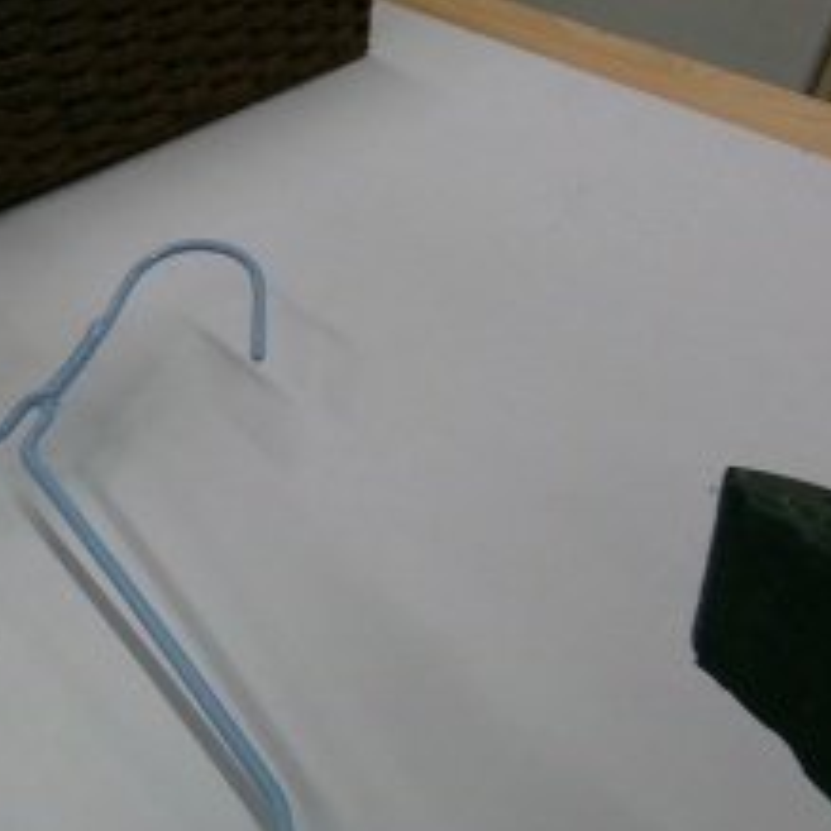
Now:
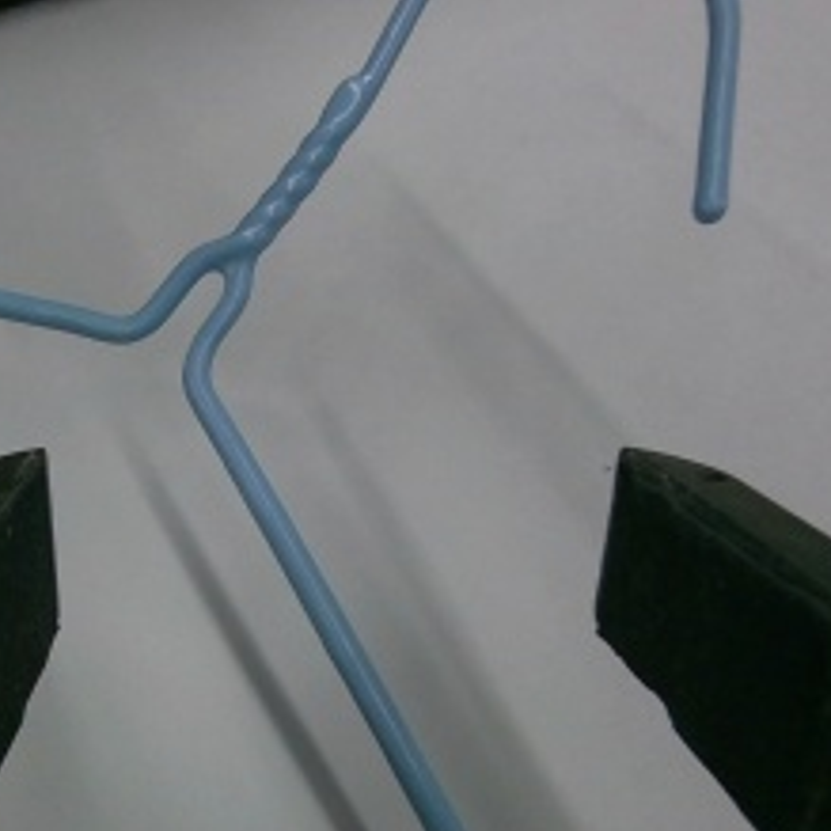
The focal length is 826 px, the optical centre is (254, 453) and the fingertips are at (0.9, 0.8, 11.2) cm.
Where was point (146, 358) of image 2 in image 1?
[4, 451]
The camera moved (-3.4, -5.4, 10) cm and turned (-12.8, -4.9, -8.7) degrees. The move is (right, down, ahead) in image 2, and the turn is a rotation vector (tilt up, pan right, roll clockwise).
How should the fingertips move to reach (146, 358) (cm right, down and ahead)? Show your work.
Match in image 1: (4, 451)
Lens distortion: small
Without the rotation = (4, 451) rotated by (12.8, 4.9, 8.7) degrees = (90, 233)
Parallax in y = 233 − 358 = -125 px
Pixels from centre = 233 − 453 = -220 px
Depth = (focal length × move down − pixels from centre × move ahead) / parallax = (826 × (-5.4) − (-220) × 10) / (-125) = (-4460.4 − (-2200)) / (-125) = -2260.4 / (-125) = 18.1 cm
Right of the camera = (x − centre x) × depth / focal length = (146 − 254) × 18.1 / 826 = -2.4 cm
Down from the camera = (y − centre y) × depth / focal length = (358 − 453) × 18.1 / 826 = -2.1 cm
Offset = (right, down, depth) − fingertips = (-2.4, -2.1, 18.1) − (0.9, 0.8, 11.2) = (-3.3, -2.9, 6.9) cm
Between the fingers? no
